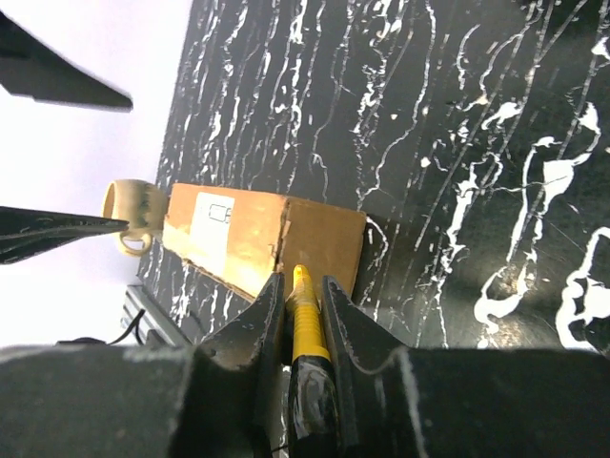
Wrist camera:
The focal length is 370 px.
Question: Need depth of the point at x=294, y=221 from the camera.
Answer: 23.8 cm from the camera.

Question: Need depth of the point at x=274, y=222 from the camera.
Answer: 24.2 cm from the camera.

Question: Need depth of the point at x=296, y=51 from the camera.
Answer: 38.9 cm from the camera.

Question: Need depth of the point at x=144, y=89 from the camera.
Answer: 72.7 cm from the camera.

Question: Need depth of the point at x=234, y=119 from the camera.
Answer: 48.3 cm from the camera.

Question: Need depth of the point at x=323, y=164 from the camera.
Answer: 33.0 cm from the camera.

